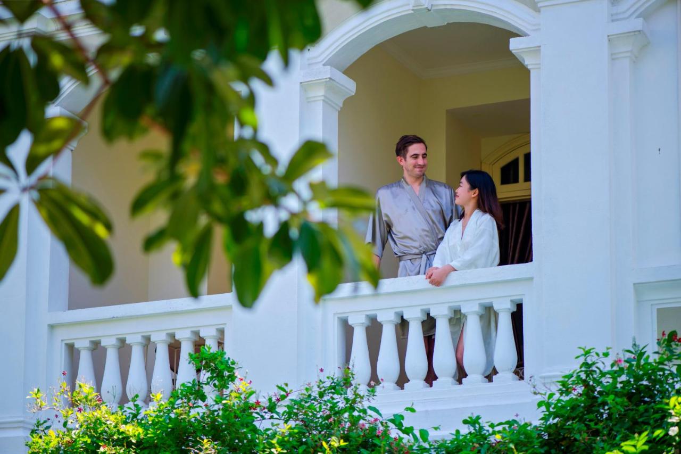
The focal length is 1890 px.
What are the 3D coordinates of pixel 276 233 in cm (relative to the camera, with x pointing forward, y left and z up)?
(452, 15, -2)

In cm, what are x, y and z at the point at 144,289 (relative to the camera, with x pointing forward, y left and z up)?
(1813, 188, -60)

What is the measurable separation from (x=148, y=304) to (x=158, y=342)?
0.30m

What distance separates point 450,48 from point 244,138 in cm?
1371

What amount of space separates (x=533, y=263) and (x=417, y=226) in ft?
6.64

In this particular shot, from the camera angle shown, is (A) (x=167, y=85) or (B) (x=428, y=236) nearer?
(A) (x=167, y=85)

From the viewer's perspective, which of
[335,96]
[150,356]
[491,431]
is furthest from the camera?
[150,356]

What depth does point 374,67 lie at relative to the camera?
1741 centimetres

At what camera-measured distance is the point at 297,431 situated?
11166mm

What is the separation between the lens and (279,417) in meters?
12.0

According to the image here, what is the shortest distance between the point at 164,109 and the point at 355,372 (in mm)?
8632

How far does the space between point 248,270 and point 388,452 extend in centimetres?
648

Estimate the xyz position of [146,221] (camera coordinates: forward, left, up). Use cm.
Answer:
(1854, 191, 6)

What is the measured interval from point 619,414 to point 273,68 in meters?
4.62

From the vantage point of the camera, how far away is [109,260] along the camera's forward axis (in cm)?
439

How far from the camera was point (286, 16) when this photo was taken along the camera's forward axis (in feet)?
14.7

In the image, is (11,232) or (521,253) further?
(521,253)

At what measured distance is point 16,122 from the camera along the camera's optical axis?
447cm

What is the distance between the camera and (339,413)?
446 inches

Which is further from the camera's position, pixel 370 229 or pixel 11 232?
pixel 370 229

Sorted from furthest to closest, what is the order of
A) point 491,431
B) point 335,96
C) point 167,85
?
point 335,96 → point 491,431 → point 167,85

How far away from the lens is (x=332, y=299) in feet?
43.2

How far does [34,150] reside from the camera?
4520 mm
